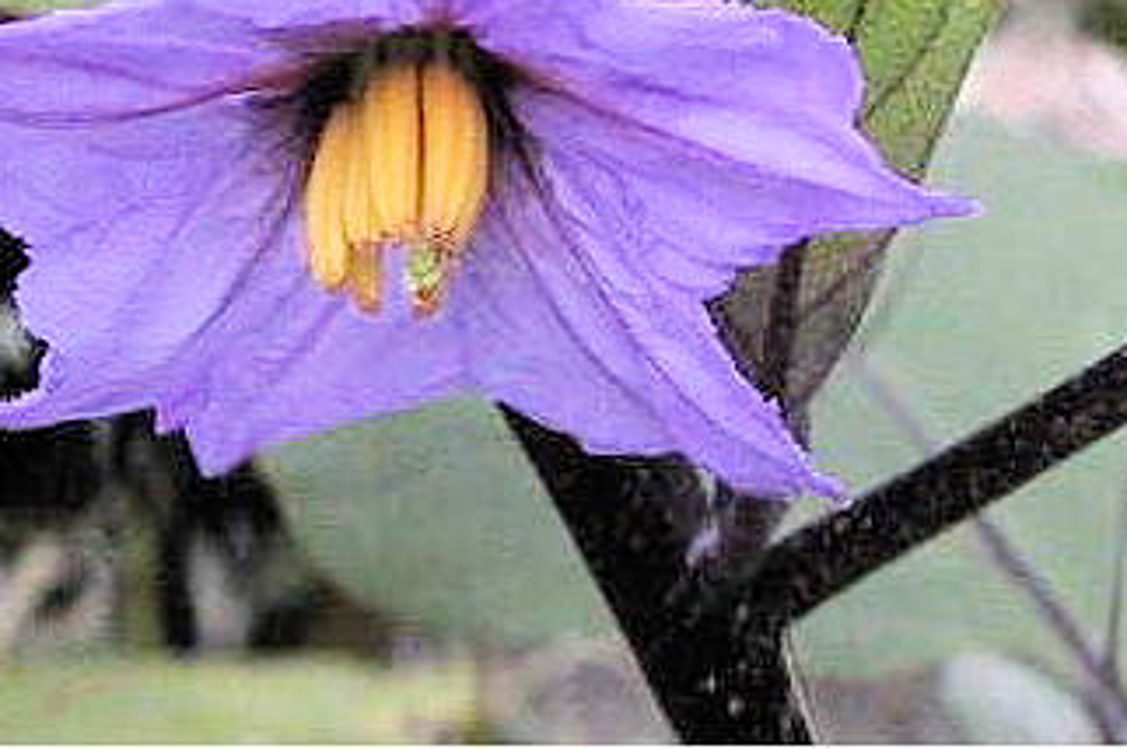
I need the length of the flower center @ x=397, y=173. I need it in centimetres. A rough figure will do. 1 centimetre
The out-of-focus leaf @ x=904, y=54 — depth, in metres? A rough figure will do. 0.16 metres
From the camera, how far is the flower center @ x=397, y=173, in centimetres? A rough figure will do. 17 centimetres
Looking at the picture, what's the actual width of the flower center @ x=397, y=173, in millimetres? 7 millimetres
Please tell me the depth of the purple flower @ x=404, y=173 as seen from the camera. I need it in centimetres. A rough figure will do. 17 centimetres
